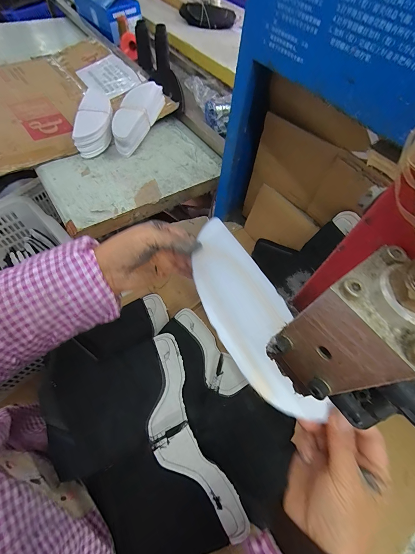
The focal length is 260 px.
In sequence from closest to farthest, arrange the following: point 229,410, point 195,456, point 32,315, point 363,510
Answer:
1. point 363,510
2. point 32,315
3. point 195,456
4. point 229,410

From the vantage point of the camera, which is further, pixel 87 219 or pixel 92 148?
pixel 92 148

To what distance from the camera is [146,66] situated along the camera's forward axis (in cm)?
85.9

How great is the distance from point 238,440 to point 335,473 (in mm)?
181

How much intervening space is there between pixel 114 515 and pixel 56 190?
57.8cm

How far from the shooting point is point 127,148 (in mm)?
614

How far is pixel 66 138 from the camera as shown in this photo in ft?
2.044

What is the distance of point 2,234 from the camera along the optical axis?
0.736 meters

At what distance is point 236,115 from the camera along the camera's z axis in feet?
1.294

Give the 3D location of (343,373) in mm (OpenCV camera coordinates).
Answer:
(53, 37, 101)

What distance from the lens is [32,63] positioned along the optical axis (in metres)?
0.822

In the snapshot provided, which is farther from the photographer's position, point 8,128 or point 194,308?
point 8,128

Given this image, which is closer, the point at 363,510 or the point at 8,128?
the point at 363,510

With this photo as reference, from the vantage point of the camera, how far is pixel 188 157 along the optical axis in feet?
2.118

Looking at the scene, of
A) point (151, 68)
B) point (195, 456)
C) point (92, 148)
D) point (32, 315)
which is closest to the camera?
point (32, 315)

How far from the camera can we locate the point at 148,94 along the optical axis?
25.37 inches

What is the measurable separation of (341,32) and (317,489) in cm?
40.4

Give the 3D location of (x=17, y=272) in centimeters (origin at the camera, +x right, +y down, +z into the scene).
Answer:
(-20.0, -0.5, 26.7)

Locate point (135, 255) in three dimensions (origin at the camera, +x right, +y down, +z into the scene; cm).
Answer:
(-7.7, -2.3, 27.4)

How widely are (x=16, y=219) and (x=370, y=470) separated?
0.923m

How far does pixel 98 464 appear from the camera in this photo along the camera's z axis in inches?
13.12

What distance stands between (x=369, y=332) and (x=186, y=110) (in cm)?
79.1

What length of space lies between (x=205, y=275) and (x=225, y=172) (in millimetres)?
289
